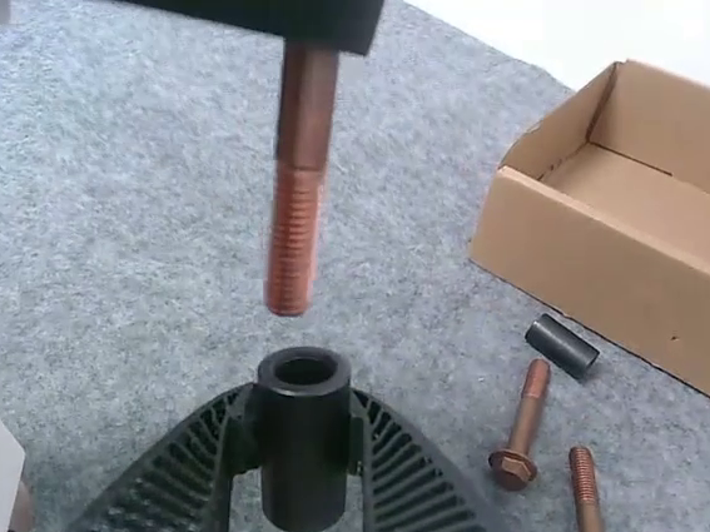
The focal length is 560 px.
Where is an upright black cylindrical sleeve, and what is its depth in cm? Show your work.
Position in the image: (302, 439)
Edge pixels: (258, 439), (347, 439)
Apparent size = 347 - 258 = 89 px
Physical size ≈ 1.9 cm
Depth = focal length × physical size / apparent size = 560 × 1.9 / 89 = 12.0 cm
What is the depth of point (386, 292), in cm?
32.5
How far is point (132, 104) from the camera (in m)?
0.43
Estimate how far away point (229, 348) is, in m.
0.29
